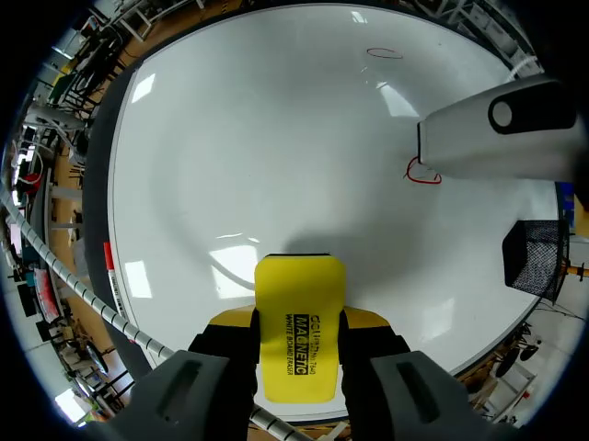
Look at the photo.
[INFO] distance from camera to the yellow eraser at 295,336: 9 cm
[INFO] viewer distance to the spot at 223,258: 15 cm
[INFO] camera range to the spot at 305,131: 15 cm
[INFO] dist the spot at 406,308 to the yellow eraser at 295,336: 11 cm
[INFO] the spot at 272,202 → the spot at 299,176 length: 3 cm
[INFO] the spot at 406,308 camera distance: 15 cm
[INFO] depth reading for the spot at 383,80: 15 cm
